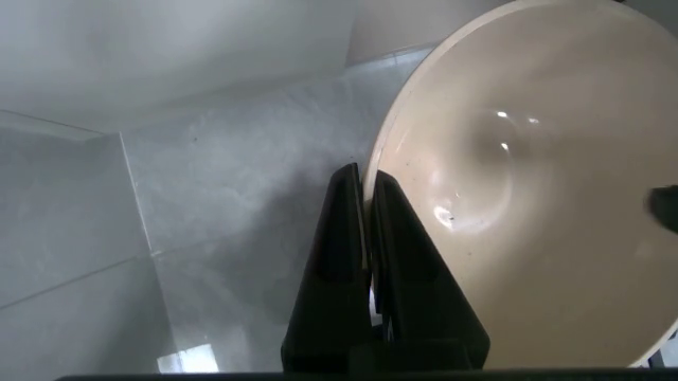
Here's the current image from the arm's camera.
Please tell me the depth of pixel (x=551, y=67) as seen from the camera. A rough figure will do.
5 inches
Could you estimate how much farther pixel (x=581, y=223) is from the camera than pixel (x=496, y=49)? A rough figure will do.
1 inch
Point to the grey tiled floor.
(x=212, y=212)
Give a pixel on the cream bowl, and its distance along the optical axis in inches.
(x=530, y=201), 6 inches
